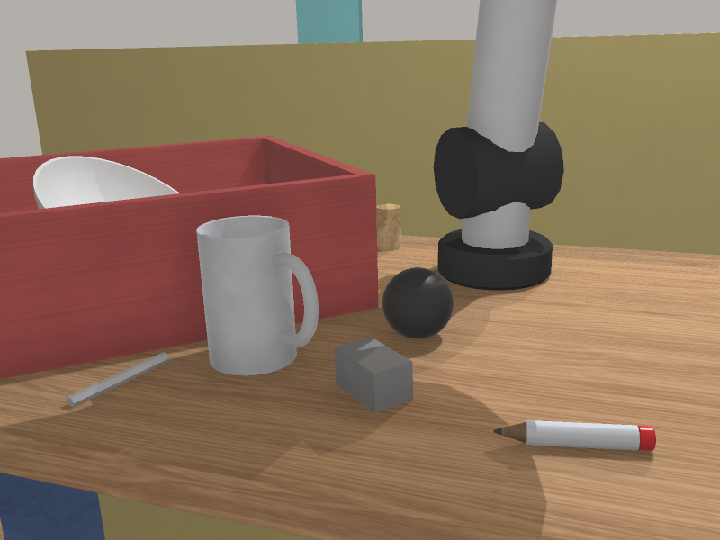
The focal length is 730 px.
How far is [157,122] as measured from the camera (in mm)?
1274

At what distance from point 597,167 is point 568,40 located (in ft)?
0.602

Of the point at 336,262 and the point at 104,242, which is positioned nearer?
the point at 104,242

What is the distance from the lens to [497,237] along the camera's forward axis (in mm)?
692

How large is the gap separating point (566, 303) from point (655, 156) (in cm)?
48.0

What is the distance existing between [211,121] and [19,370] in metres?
0.770

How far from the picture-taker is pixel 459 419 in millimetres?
462

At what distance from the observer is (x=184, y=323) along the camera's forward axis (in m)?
0.583

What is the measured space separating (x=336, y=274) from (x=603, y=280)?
268 mm

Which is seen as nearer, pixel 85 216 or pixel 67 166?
pixel 85 216

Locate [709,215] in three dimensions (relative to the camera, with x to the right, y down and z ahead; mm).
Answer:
(491, -76, 1025)

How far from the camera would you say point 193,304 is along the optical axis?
0.582 metres

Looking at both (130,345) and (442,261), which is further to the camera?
(442,261)

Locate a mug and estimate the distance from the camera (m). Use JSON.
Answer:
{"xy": [253, 294], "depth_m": 0.513}

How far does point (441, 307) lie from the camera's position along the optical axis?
558mm

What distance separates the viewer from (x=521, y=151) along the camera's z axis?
66.6cm

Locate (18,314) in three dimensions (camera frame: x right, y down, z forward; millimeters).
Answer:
(-248, 32, 530)

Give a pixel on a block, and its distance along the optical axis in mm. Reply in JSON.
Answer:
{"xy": [373, 373], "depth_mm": 465}

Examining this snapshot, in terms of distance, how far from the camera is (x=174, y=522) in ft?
5.109
